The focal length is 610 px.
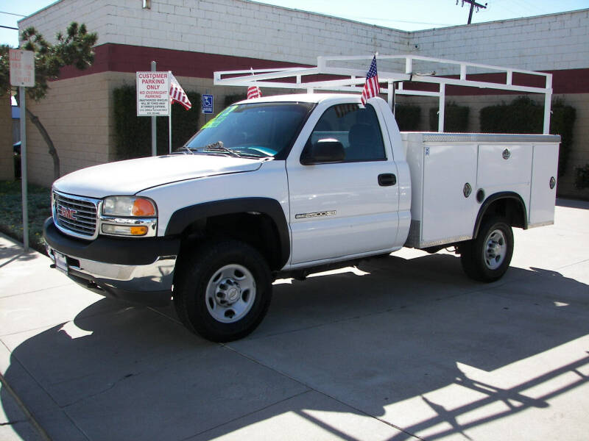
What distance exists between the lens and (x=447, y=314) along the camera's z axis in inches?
239

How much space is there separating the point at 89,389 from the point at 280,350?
1527mm

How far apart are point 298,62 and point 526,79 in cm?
694

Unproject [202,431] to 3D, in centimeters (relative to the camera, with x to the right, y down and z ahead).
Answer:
(-56, 130, 371)

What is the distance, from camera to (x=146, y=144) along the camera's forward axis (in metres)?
15.5

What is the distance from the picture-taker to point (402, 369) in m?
4.64

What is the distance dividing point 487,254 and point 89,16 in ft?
41.4

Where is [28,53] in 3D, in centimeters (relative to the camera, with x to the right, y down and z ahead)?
(-370, -233, 842)

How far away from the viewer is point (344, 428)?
3.72 m

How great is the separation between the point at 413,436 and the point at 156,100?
7.75 metres

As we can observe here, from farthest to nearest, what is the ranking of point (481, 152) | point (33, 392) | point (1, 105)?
point (1, 105) > point (481, 152) > point (33, 392)

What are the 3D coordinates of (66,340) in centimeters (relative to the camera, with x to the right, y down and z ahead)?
(-201, 106, 534)

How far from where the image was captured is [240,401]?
4102 mm

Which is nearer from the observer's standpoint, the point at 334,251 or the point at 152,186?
the point at 152,186

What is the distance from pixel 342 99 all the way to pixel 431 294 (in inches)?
97.1

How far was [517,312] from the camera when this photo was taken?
6191 millimetres

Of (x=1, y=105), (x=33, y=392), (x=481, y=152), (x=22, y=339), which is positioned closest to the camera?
(x=33, y=392)

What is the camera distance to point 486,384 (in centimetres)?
438

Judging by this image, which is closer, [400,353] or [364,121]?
[400,353]

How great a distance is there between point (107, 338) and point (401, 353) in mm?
2578

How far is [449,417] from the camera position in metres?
3.87

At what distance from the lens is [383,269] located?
802 centimetres
